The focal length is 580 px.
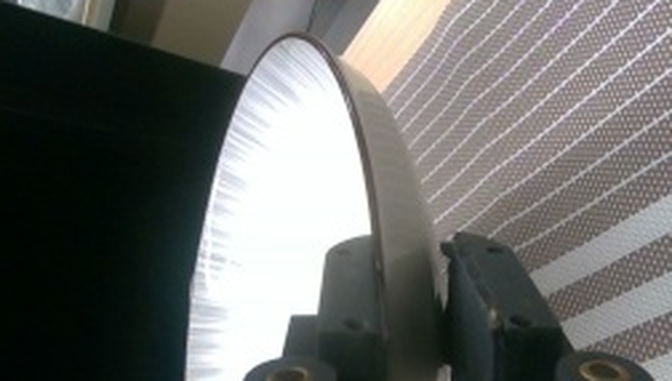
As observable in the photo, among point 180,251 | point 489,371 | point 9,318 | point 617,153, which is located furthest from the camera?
point 180,251

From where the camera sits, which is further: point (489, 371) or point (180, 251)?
point (180, 251)

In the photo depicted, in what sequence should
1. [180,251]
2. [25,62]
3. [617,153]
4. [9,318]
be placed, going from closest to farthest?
[617,153] < [9,318] < [25,62] < [180,251]

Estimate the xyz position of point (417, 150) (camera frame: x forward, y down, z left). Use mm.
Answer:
(310, -21, -44)

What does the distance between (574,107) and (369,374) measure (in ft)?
0.589

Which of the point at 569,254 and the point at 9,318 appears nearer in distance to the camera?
the point at 569,254

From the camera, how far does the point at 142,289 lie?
1420 mm

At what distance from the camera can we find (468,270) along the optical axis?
87mm

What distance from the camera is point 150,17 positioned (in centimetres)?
168.5

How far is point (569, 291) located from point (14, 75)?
1444 mm

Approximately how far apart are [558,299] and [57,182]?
141.2 centimetres

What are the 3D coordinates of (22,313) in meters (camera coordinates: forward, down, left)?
(1.272, 0.269, 0.683)

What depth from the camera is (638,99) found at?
0.196 m

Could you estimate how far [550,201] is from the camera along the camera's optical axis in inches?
8.72

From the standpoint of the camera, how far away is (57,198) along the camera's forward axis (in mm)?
1419

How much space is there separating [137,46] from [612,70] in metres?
1.383

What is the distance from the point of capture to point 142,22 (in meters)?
1.694

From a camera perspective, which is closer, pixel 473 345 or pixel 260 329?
pixel 473 345

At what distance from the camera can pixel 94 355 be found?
129.4 cm

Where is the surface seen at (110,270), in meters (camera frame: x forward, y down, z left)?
(1.406, 0.194, 0.541)

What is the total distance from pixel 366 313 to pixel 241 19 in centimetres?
178.7

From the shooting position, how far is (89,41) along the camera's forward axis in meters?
1.400
